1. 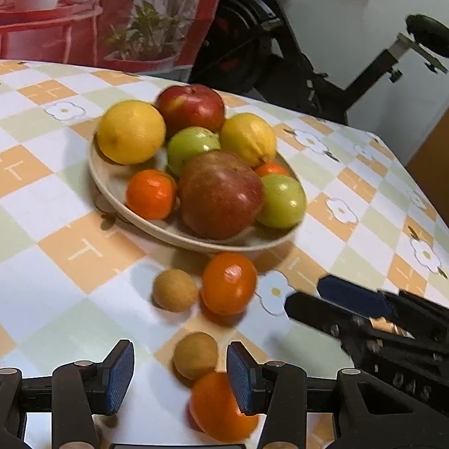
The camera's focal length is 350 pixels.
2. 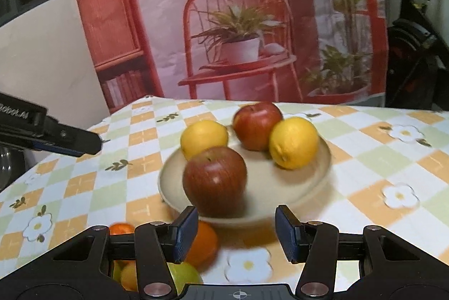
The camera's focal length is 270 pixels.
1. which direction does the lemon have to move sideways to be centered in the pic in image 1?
right
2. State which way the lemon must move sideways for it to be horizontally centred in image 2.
left
